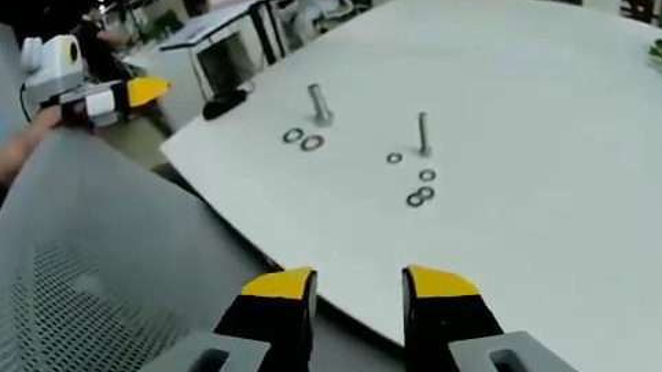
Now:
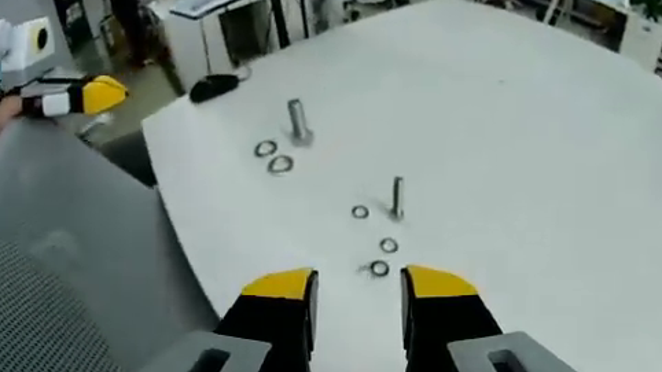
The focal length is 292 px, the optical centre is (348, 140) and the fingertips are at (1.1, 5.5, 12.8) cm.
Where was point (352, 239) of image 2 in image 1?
[391, 181]
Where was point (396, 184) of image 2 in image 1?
[420, 121]
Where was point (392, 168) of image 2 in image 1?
[413, 113]
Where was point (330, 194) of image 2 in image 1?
[362, 154]
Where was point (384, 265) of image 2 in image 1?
[428, 190]
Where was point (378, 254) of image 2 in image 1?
[419, 184]
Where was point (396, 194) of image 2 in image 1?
[422, 131]
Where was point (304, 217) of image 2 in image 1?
[346, 175]
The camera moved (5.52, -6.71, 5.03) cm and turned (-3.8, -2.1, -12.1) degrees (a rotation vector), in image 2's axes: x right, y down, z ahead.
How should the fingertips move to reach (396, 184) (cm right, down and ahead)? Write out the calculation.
In image 1: (420, 121)
Lens distortion: small
With the camera's turn undone = (420, 121) rotated by (3.8, 2.1, 12.1) degrees = (436, 118)
Disparity in y = 118 − 184 = -66 px
Pixels from centre = 118 − 140 = -22 px
Depth = (focal length × move down − pixels from centre × move ahead) ÷ disparity = (292 × (-6.71) − (-22) × 5.03) ÷ (-66) = (-1959.32 − (-110.66)) ÷ (-66) = -1848.66 ÷ (-66) = 28.0 cm
Right of the camera = (x − centre x) × depth ÷ focal length = (396 − 348) × 28.0 ÷ 292 = 4.6 cm
Down from the camera = (y − centre y) × depth ÷ focal length = (184 − 140) × 28.0 ÷ 292 = 4.2 cm
From the fingertips = (right, down, depth) − fingertips = (4.6, 4.2, 28.0) − (1.1, 5.5, 12.8) = (3.5, -1.3, 15.2) cm
Between the fingers? no
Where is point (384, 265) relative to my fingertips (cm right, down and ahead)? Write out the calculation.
In image 1: (428, 190)
Lens distortion: too large to triangulate
Depth ≈ 26.4 cm
Right of the camera ≈ 3.5 cm
Down from the camera ≈ 12.2 cm
From the fingertips = (right, down, depth) − fingertips = (3.5, 12.2, 26.4) − (1.1, 5.5, 12.8) = (2.4, 6.7, 13.6) cm
Between the fingers? no
